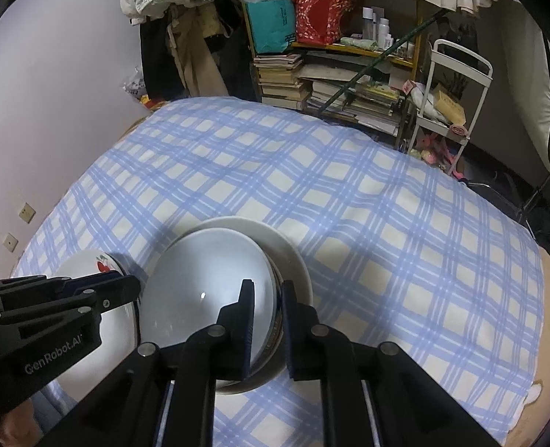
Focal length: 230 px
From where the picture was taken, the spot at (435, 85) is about 22.2 inches away.
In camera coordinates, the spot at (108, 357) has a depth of 6.5 inches.
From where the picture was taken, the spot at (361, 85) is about 29.0 inches away.
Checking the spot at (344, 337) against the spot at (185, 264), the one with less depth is the spot at (344, 337).
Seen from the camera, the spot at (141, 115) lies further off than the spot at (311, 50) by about 11.5 inches.
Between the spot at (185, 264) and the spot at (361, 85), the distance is 36.2 inches.
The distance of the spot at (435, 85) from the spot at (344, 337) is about 37.0 inches.
